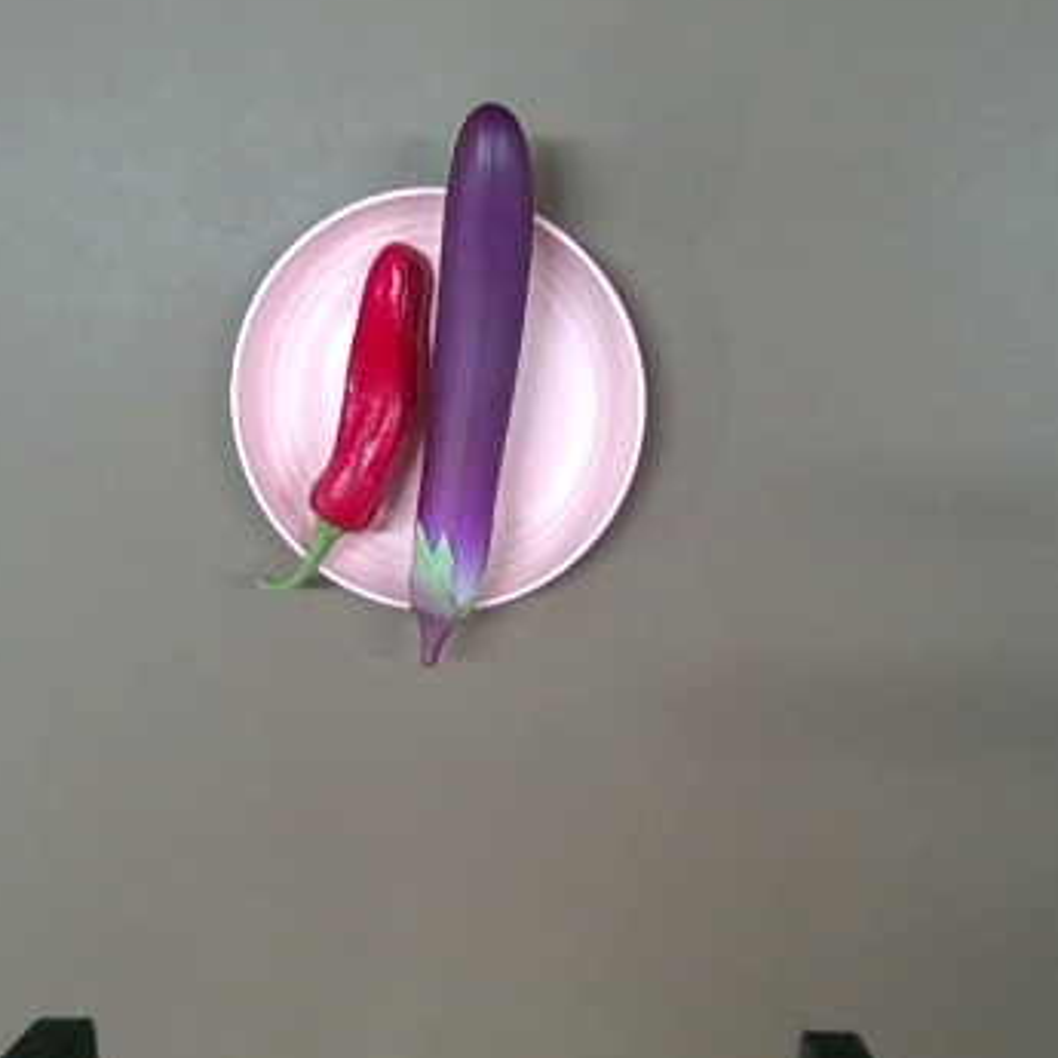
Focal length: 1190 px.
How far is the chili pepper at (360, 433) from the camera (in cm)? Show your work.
Actual size ≈ 16.1 cm
Edges: (311, 577), (422, 255)
Size in the image = sqrt((422 - 311)^2 + (577 - 255)^2) = 341 px
Distance = focal length * actual size / size in the image = 1190 * 16.1 / 341 = 56.2 cm
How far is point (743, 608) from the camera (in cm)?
60.5
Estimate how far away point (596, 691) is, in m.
0.622
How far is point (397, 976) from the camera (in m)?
0.673
